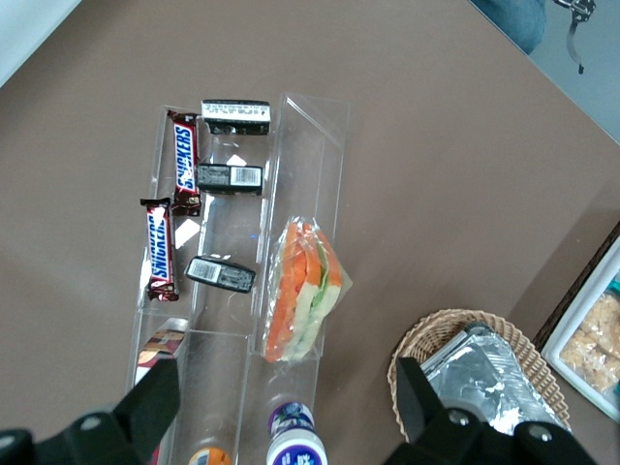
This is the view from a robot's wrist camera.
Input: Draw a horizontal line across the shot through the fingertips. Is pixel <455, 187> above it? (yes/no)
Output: yes
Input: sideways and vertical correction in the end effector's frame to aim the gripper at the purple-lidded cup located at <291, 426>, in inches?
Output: 0.5 in left, then 6.1 in down
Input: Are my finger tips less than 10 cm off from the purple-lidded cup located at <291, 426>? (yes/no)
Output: no
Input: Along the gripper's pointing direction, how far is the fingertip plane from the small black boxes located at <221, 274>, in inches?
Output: 9.8 in
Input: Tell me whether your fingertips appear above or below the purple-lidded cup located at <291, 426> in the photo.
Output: above
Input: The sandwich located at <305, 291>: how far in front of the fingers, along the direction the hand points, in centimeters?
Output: 15.7 cm
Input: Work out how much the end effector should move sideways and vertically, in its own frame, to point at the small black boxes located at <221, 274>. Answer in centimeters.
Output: 9.3 cm left, then 2.4 cm down
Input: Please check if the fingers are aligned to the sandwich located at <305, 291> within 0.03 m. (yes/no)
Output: yes
